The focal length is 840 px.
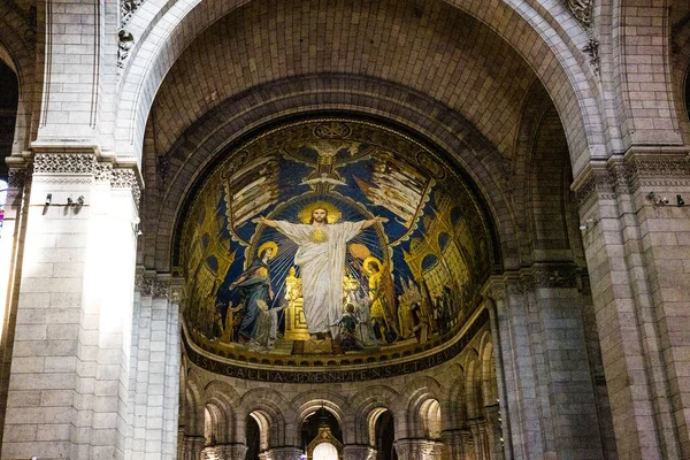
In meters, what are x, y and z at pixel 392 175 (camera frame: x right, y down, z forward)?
(1.23, -1.41, 21.64)

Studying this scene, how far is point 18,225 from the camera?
11.8m

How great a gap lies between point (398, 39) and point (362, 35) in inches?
30.9

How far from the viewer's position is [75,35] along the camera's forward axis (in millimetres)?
12453

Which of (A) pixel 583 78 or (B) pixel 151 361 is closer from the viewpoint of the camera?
(A) pixel 583 78

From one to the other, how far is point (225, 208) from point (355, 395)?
766cm

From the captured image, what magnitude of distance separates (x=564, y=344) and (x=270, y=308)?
34.6 ft

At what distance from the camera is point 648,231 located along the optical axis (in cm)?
1207

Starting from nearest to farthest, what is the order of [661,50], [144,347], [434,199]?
[661,50] → [144,347] → [434,199]

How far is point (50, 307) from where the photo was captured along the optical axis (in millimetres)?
10844

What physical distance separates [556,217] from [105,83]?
10384mm

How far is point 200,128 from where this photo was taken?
18.8 meters

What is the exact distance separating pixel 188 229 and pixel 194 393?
5872mm

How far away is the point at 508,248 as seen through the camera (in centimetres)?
1870

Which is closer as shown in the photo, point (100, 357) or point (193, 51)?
point (100, 357)

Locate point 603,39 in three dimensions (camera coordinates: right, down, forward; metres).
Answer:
(4.16, -3.07, 13.53)

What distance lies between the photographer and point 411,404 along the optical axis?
25.0 meters

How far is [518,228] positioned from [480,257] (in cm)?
162

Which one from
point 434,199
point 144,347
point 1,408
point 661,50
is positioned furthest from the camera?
point 434,199

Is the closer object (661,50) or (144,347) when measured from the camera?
(661,50)

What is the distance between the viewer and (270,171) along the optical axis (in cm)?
2158

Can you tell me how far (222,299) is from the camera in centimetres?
2367

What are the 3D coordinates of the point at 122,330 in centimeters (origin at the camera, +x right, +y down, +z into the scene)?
(-304, 137, 1145)
